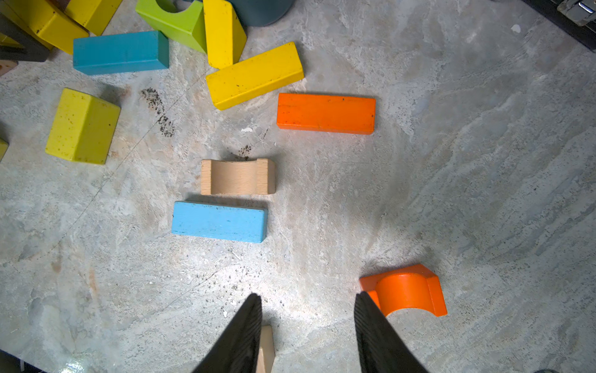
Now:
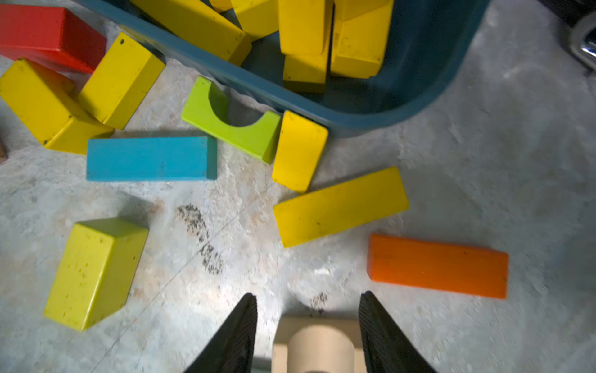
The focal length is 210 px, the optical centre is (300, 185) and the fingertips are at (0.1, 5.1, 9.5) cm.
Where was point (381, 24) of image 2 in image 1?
out of view
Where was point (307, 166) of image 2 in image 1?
[227, 43]
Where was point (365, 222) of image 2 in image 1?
[273, 84]
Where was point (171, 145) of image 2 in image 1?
[132, 37]
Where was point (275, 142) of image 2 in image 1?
[202, 25]
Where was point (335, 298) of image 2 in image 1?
[256, 148]
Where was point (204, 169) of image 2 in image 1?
[156, 54]
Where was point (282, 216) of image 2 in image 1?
[211, 82]
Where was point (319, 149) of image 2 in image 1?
[230, 22]
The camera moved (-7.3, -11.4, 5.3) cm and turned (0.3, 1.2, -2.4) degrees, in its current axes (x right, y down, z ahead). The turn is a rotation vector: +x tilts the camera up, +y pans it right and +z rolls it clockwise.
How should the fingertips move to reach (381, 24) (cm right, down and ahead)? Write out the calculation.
Match in image 1: out of view, so can't triangulate
Depth by eye ≈ 13.5 cm
Right of the camera ≈ 5.2 cm
Down from the camera ≈ -9.7 cm
Offset = (right, down, depth) - fingertips = (5.2, -9.7, 13.5) - (0.1, 5.1, 9.5) = (5.1, -14.8, 4.0) cm
If I closed now, would that point be between the fingertips? no
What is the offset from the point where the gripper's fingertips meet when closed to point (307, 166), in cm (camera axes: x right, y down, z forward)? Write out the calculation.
Match in image 1: (227, 43)
Lens distortion: small, but non-square pixels can throw off triangulation
Depth by eye ≈ 14.1 cm
Right of the camera = (x - centre x) · depth / focal length = (307 - 300) · 14.1 / 210 = 0.5 cm
Down from the camera = (y - centre y) · depth / focal length = (166 - 185) · 14.1 / 210 = -1.3 cm
Offset = (right, down, depth) - fingertips = (0.5, -1.3, 14.1) - (0.1, 5.1, 9.5) = (0.4, -6.4, 4.6) cm
If I closed now, would that point be between the fingertips? no
